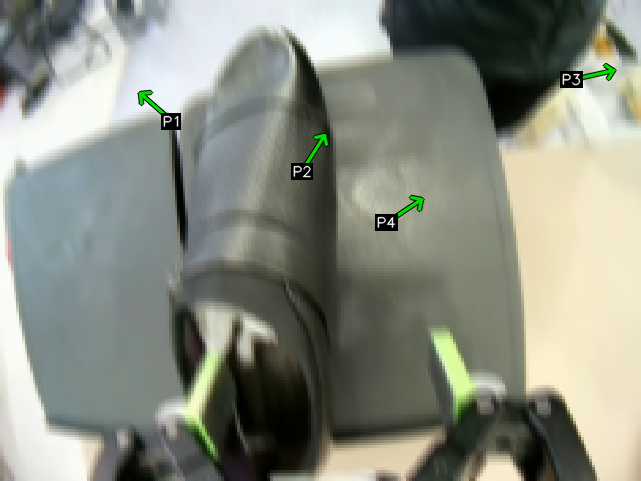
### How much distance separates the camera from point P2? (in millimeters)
191

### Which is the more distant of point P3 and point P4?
point P3

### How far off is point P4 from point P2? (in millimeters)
75

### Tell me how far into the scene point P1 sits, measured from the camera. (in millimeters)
1637

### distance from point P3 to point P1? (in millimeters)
2317

